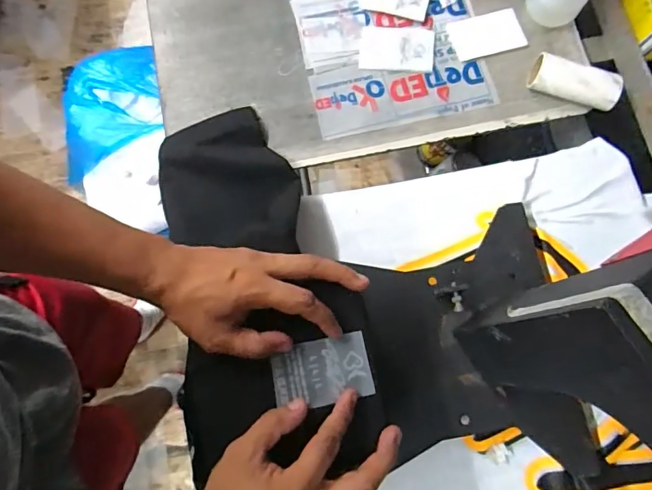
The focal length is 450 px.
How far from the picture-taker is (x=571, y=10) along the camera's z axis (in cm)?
57.5

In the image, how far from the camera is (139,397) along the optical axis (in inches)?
40.00

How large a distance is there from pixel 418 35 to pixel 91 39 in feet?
4.546

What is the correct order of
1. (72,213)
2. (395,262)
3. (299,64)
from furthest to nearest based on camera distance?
(299,64) > (395,262) > (72,213)

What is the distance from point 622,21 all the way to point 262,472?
2.278 ft

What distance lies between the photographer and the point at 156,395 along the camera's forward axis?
3.574ft

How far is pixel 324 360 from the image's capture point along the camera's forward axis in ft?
1.267

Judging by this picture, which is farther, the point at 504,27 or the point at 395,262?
the point at 504,27

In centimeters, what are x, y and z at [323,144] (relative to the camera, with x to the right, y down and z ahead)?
(-0.3, -12.7, 56.8)

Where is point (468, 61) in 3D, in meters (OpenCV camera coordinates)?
(0.187, -0.240, 0.591)

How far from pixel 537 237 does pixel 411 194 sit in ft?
0.507

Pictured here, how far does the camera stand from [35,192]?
333mm

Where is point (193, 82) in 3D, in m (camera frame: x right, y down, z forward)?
(-0.173, -0.212, 0.588)

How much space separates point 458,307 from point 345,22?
404 mm

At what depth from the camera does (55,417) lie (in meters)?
0.472

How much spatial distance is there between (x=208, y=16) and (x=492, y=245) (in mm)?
478

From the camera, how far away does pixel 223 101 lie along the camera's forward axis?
1.904 feet

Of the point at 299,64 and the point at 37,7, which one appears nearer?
the point at 299,64

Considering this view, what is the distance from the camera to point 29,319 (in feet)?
1.730

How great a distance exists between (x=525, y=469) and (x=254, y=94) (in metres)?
0.539

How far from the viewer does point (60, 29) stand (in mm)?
1576

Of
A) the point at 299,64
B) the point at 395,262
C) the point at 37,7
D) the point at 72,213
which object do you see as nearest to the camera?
the point at 72,213

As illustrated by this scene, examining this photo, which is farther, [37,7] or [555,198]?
[37,7]
